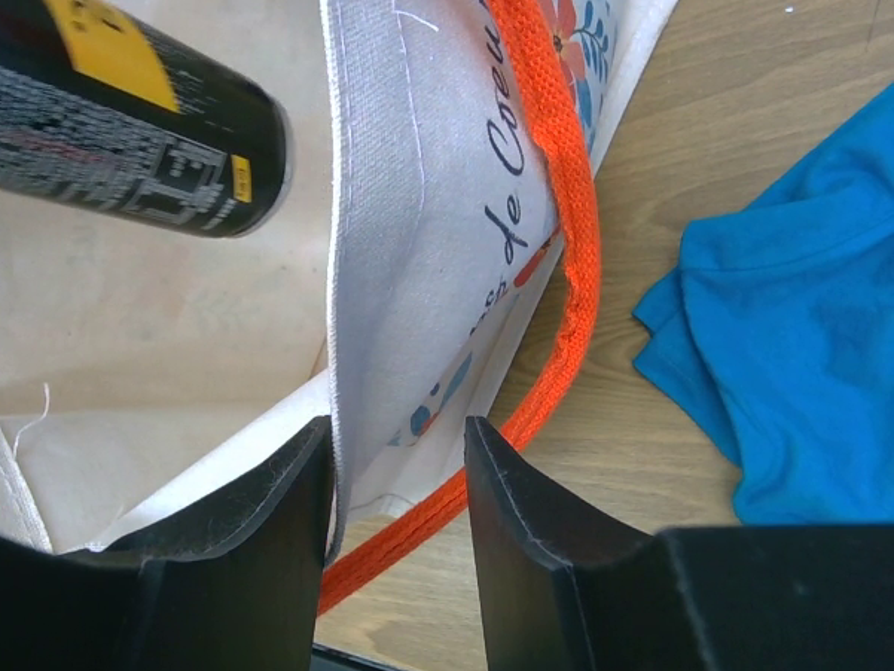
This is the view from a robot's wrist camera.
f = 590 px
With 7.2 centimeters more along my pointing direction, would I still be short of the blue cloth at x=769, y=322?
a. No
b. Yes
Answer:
b
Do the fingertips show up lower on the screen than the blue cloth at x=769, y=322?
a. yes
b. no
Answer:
a
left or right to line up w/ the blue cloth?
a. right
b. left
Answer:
a
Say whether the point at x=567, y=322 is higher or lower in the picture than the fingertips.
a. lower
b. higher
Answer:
b
